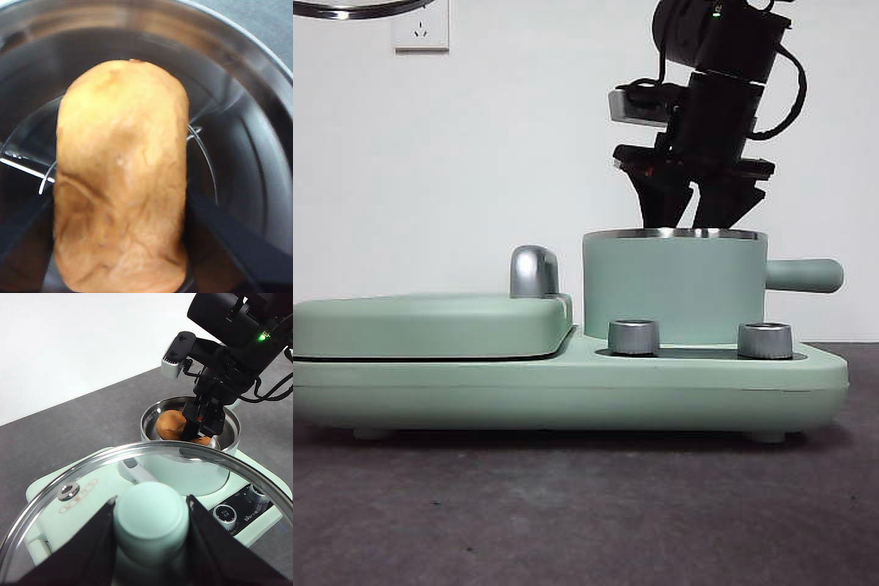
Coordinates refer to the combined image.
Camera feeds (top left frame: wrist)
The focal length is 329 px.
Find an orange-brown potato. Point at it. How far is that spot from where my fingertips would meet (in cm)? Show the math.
Where the fingertips would meet: at (120, 195), depth ≈ 12.3 cm
Orange-brown potato: at (121, 132), depth ≈ 10.5 cm
Ahead = object depth - fingertip depth = 10.5 - 12.3 = -1.8 cm
Right of the fingertips ≈ 0.0 cm
Down from the fingertips ≈ -2.5 cm
Straight-line distance = √(ahead² + right² + down²) = √((-1.8)² + 0.0² + (-2.5)²) = 3.1 cm
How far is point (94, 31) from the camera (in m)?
0.119
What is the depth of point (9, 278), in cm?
7.9
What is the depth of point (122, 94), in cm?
10.9
